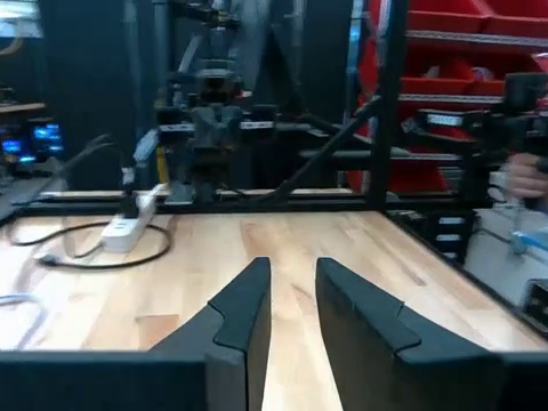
At what distance from the camera does the surface at (153,298) appear? Measure in millimeters. No need to be exact. Reply in plain English.
Answer: 444 mm, roughly.
From where this photo was taken, how far away is the surface at (246,320)? Measure in millimeters. No need to be exact. Reply in plain English.
Answer: Around 68 mm.
Would you say the surface at (448,42) lies more than 3000 mm from where the camera is?
Answer: No.
Tell me how far into the scene the surface at (125,333) sits, measured from the camera. Measure in millimeters. No need to be exact. Reply in plain English.
Answer: About 377 mm from the camera.
Estimate how far from the lens the surface at (457,82) is. Measure in millimeters. No need to be exact. Reply in plain English.
Answer: 2170 mm or so.
In the actual world, the surface at (125,333) is how far from the surface at (153,298)? Measure in millimeters. No need to be exact. Reply in plain English.
Answer: About 70 mm apart.
Distance of the surface at (307,384) from the lens? Measure in millimeters. No need to be exact. Reply in plain English.
Answer: Depth: 324 mm.
Tell me the distance between the surface at (448,42) and the surface at (457,82). Measure in millimeters. No need to be exact. Reply in plain English.
Answer: My estimate is 231 mm.
